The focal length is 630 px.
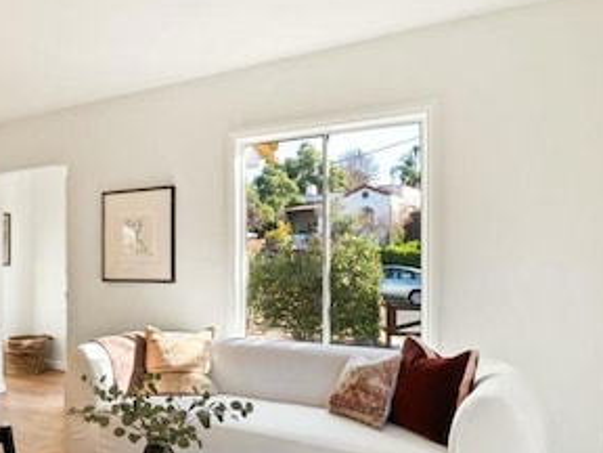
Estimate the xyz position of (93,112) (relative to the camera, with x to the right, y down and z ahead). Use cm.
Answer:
(-173, -94, 500)

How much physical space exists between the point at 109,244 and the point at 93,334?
0.76 m

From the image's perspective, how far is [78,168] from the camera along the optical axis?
16.6 feet

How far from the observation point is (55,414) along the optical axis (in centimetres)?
485

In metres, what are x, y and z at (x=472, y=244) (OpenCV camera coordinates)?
(0.89, 0.10, 3.54)

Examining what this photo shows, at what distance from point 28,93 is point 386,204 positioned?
9.42ft

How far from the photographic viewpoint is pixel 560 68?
3.37 metres

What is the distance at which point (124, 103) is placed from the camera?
15.9 feet

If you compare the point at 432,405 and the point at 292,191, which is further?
the point at 292,191

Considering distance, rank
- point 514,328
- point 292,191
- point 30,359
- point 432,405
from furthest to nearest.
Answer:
point 30,359, point 292,191, point 514,328, point 432,405

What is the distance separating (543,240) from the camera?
3.38 metres

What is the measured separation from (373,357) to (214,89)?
2219 mm

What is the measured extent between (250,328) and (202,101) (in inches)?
65.1

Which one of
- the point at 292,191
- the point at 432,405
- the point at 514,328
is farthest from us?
the point at 292,191

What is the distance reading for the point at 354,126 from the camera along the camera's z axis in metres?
3.97

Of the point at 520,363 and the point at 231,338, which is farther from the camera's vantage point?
the point at 231,338

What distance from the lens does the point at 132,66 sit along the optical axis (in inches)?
163

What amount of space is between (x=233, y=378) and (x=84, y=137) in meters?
2.53

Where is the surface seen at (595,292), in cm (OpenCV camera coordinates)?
(138, 33, 325)

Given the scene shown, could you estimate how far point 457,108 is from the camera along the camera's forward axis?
363 centimetres

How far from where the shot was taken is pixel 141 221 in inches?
184

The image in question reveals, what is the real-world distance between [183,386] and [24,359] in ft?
12.4

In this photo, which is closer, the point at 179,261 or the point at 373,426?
the point at 373,426
